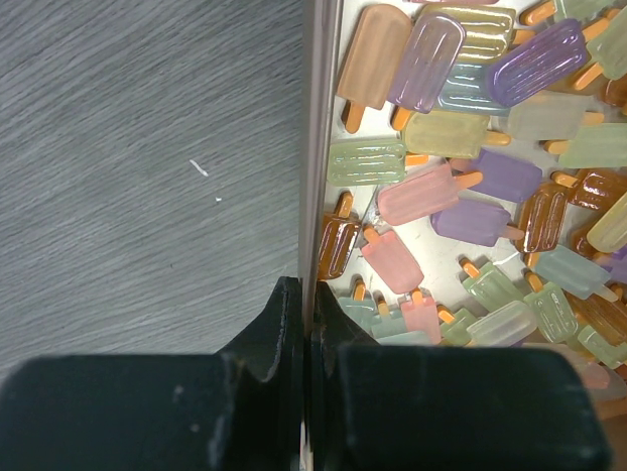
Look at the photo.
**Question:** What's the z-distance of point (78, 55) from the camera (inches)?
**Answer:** Maybe 7.0 inches.

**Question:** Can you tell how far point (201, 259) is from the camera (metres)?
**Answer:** Roughly 0.215 metres.

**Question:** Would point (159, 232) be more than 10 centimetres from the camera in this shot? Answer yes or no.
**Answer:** yes

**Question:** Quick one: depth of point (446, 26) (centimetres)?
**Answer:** 13.5 centimetres, roughly.

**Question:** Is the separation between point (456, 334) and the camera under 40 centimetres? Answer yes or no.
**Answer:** yes

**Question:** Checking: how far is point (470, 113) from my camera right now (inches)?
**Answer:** Around 5.8 inches.

